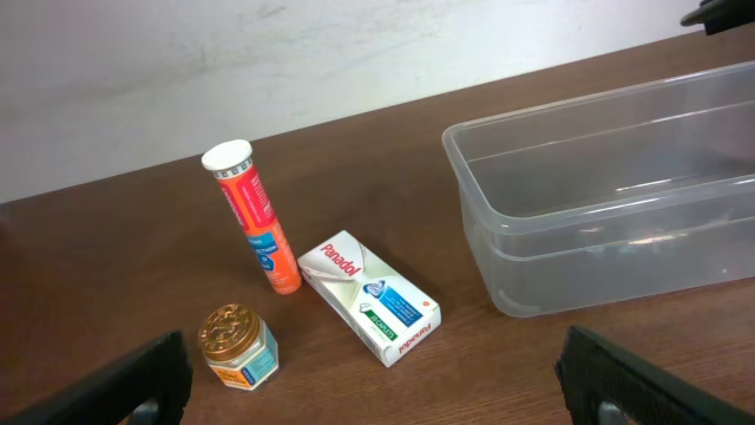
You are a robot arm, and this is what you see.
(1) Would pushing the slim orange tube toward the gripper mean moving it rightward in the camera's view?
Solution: Yes.
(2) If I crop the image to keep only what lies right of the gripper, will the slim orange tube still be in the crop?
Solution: No.
